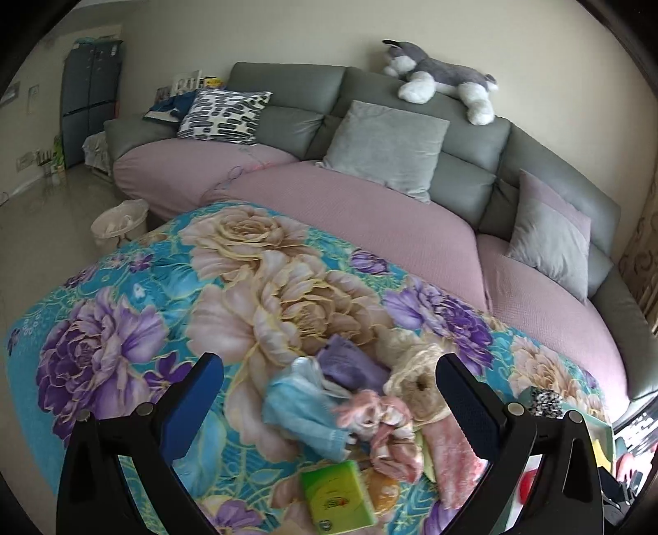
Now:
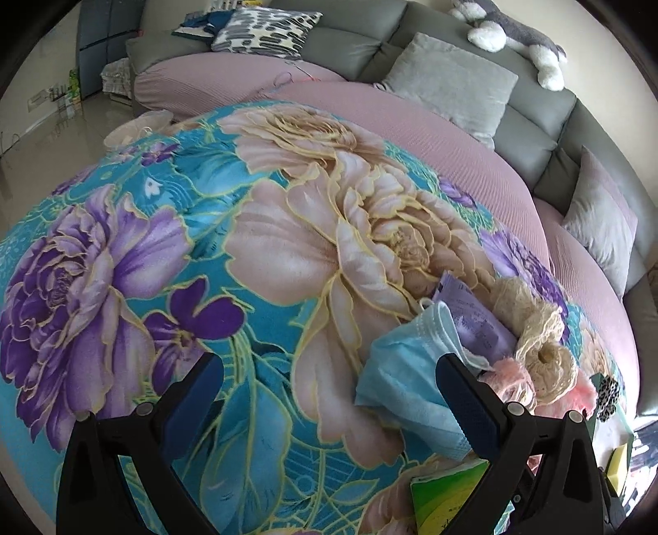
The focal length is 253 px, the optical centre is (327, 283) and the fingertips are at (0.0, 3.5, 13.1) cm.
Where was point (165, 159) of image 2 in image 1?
[145, 268]
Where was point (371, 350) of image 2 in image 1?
[266, 389]
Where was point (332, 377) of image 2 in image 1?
[250, 407]
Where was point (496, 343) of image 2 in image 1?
[366, 380]
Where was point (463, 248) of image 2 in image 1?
[362, 312]
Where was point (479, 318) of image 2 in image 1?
[348, 365]
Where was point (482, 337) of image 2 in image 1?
[356, 377]
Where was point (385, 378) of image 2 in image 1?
[271, 404]
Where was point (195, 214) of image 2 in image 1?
[168, 311]
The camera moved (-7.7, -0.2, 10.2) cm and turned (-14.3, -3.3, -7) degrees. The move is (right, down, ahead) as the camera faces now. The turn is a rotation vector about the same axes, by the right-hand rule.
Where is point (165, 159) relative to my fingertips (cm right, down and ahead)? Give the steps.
Same point in image 1: (145, 268)
Lens distortion: too large to triangulate
Depth by eye ≈ 19.6 cm
Right of the camera ≈ -16.6 cm
Down from the camera ≈ -12.7 cm
From the fingertips = (right, down, depth) - fingertips = (-16.6, -12.7, 19.6) - (0.0, 3.5, 13.1) = (-16.6, -16.2, 6.5) cm
Is that point where the fingertips would close? no
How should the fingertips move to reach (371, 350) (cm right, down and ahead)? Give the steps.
Same point in image 1: (266, 389)
Lens distortion: too large to triangulate
Depth by eye ≈ 13.8 cm
Right of the camera ≈ 2.5 cm
Down from the camera ≈ 3.8 cm
From the fingertips = (right, down, depth) - fingertips = (2.5, 3.8, 13.8) - (0.0, 3.5, 13.1) = (2.5, 0.3, 0.7) cm
Is that point where the fingertips would close? maybe
